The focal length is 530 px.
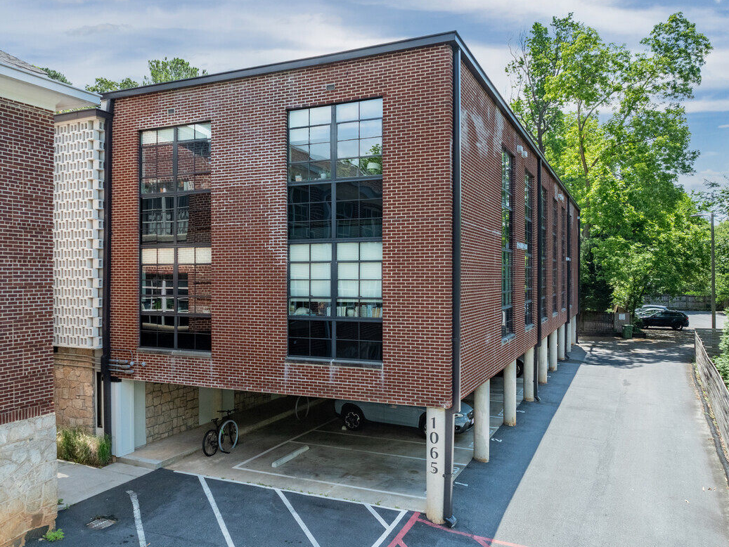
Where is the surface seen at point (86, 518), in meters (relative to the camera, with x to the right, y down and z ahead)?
(-5.84, 5.14, 10.86)

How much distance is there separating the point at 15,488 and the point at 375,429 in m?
10.5

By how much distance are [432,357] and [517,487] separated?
4.53 m

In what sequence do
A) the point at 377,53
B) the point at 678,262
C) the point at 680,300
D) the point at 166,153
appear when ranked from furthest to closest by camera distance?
the point at 680,300 > the point at 678,262 > the point at 166,153 > the point at 377,53

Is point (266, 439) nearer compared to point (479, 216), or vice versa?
point (479, 216)

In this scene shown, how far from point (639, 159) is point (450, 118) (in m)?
29.5

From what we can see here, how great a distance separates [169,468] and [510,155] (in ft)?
46.0

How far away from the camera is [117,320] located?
14.2m

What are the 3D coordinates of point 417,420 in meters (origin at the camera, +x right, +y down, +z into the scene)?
(1.64, 4.56, 16.43)

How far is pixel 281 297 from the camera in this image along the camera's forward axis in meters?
12.4

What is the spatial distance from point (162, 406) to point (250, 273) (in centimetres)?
606

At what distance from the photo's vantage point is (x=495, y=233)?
15.1 metres

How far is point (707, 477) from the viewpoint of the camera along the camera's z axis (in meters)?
13.7

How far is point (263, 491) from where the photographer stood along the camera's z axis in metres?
12.3

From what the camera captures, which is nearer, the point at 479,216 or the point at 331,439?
the point at 479,216

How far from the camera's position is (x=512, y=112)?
16.4m

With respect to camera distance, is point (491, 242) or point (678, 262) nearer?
point (491, 242)

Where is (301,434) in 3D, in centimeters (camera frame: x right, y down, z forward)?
(-205, 521, 1699)

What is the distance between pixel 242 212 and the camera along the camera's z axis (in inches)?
502

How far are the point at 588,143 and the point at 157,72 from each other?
33.7 m

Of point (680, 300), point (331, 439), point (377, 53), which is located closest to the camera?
point (377, 53)

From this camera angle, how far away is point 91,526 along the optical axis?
10496 millimetres

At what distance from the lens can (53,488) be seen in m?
10.5
